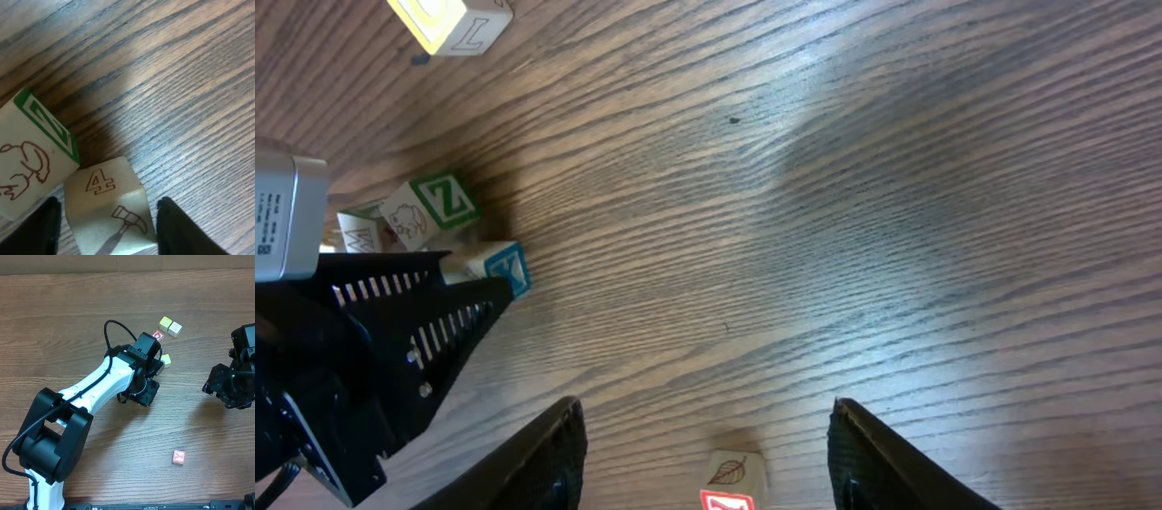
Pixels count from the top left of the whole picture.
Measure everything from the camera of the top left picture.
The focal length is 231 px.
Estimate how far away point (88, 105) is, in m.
0.10
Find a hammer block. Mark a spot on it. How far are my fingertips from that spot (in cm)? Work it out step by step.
Where the fingertips would meet: at (103, 209), depth ≈ 9.5 cm
Hammer block: at (108, 202), depth ≈ 8.3 cm
Forward = object depth - fingertip depth = 8.3 - 9.5 = -1.2 cm
Right of the fingertips ≈ 0.2 cm
Down from the fingertips ≈ -0.7 cm
Straight-line distance = √(forward² + right² + down²) = √((-1.2)² + 0.2² + (-0.7)²) = 1.4 cm
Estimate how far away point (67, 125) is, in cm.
10.2
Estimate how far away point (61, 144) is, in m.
0.08
